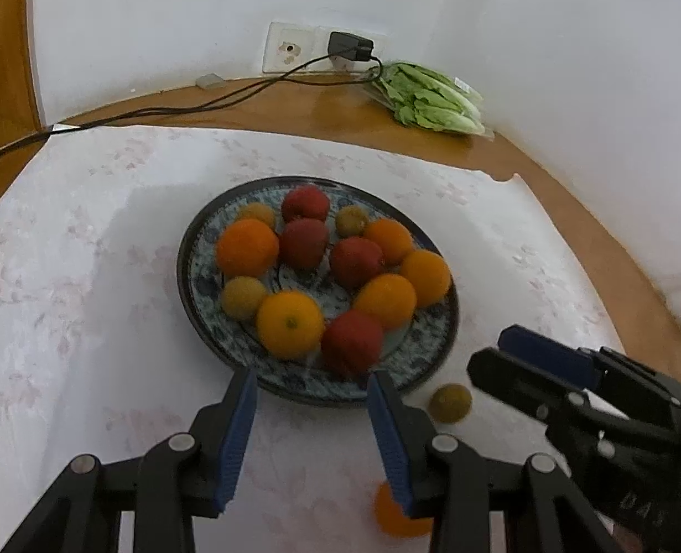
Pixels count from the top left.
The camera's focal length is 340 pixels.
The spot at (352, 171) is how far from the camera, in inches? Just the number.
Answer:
12.6
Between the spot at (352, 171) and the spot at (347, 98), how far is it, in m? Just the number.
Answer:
0.228
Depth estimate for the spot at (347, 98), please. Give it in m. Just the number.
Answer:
0.470
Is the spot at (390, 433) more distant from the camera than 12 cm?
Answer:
nope
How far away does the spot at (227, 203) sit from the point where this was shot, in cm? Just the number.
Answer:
21.6
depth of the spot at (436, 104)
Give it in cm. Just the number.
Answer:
46.1
